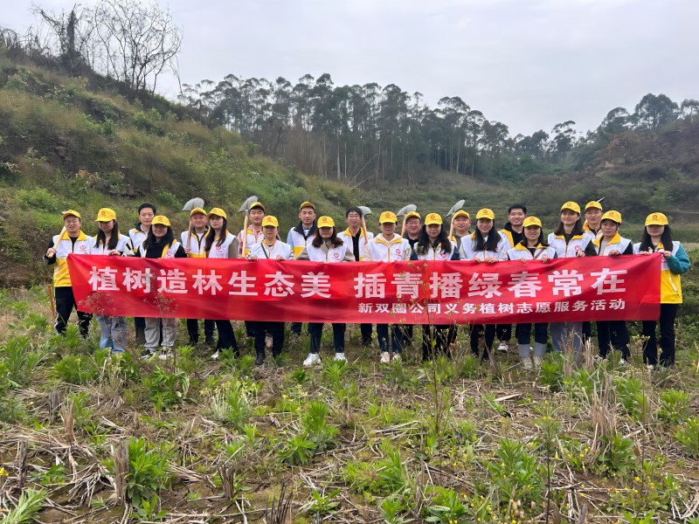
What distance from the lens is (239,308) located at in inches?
202

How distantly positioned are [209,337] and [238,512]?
346 cm

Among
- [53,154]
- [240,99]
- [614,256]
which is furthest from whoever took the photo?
[240,99]

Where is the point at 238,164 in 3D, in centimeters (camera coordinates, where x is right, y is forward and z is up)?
(-564, 2238, 497)

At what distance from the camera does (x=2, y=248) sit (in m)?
9.51

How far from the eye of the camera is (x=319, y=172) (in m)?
32.6

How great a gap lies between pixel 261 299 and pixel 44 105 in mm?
15000

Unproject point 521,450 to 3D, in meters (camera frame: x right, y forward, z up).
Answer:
(1.15, 2.93, -1.26)

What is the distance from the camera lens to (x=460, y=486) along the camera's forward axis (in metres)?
2.73

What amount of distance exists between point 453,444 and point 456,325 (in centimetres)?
216

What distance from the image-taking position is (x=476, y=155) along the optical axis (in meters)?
59.6

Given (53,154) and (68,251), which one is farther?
(53,154)

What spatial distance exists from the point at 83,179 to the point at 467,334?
43.4 feet

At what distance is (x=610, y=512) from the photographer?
2.53 metres

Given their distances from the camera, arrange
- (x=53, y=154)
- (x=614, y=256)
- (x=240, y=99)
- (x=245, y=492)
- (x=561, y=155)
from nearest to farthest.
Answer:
(x=245, y=492), (x=614, y=256), (x=53, y=154), (x=240, y=99), (x=561, y=155)

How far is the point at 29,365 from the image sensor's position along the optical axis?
167 inches

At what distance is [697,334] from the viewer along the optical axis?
20.5 feet

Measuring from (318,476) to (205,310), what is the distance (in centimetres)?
286

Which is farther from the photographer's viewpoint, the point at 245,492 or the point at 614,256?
the point at 614,256

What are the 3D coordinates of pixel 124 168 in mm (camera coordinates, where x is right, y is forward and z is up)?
(-7899, 15391, 3267)

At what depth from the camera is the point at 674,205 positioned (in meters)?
29.2

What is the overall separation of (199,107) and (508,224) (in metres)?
28.1

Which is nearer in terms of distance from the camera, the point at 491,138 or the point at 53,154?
the point at 53,154
